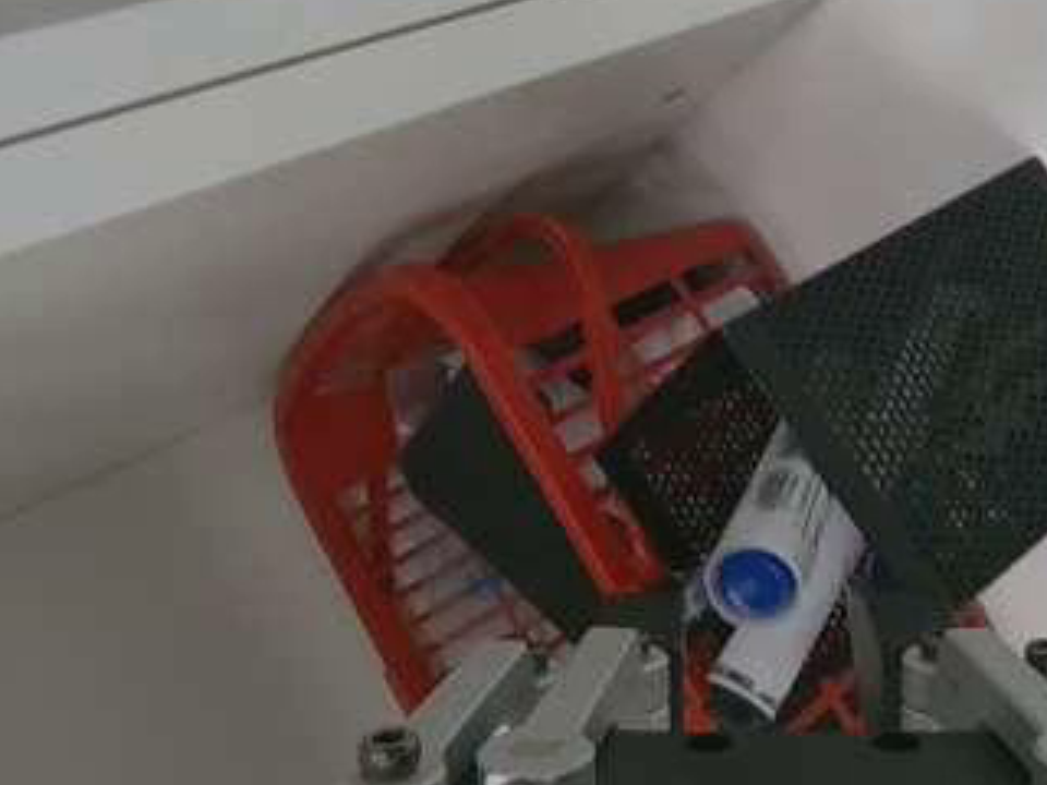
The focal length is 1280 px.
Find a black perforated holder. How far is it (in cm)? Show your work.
Pixel: (966, 374)
Edges: (799, 288), (1008, 565)
Size in pixels = sqrt((1008 - 799)^2 + (565 - 288)^2) = 347 px
Real size ≈ 7.1 cm
Depth = focal length * real size / size in pixels = 1280 * 7.1 / 347 = 26.2 cm
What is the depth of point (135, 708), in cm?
41.2
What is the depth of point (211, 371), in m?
0.37
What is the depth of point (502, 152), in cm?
32.0
